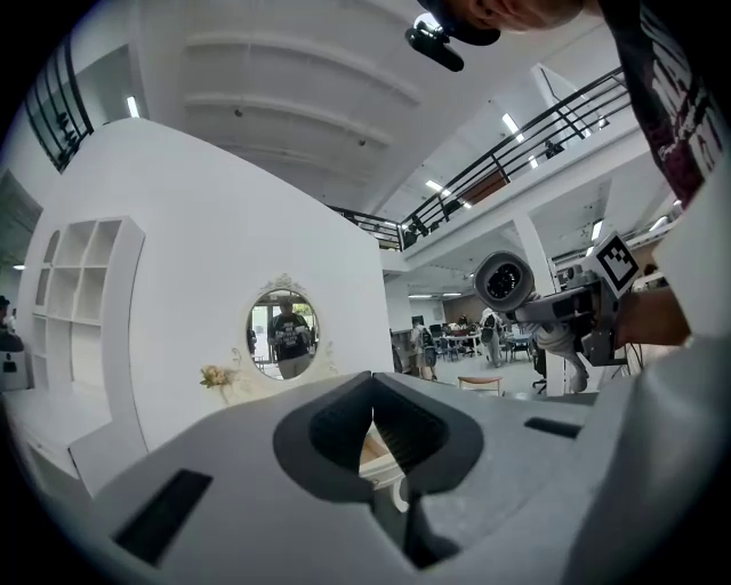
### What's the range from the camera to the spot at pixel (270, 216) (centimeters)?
112.4cm.

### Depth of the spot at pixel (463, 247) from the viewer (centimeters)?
311.9cm.

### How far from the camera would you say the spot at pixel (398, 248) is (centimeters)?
416.4cm.

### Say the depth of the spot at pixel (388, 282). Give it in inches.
196.3in.

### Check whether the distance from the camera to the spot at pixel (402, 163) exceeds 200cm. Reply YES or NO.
YES.

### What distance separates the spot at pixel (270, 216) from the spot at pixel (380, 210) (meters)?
5.251m.

